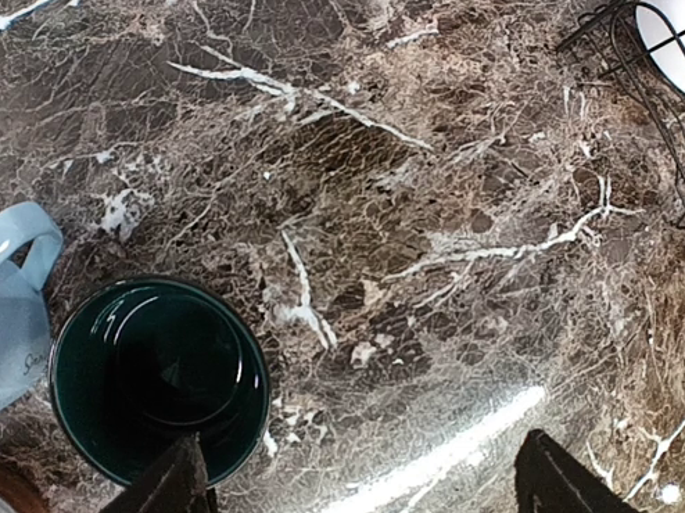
Question: From the camera's perspective, if the gripper moves sideways to knock the dark green mug near (x=155, y=363) aside, is the gripper side closest to the dark green mug near (x=155, y=363) its left or right?
a. right
b. left
Answer: b

Question: Pushing the dark green mug near (x=155, y=363) from its right side in the image, would it travel toward the edge or the middle of the photo?
a. the middle
b. the edge
Answer: b

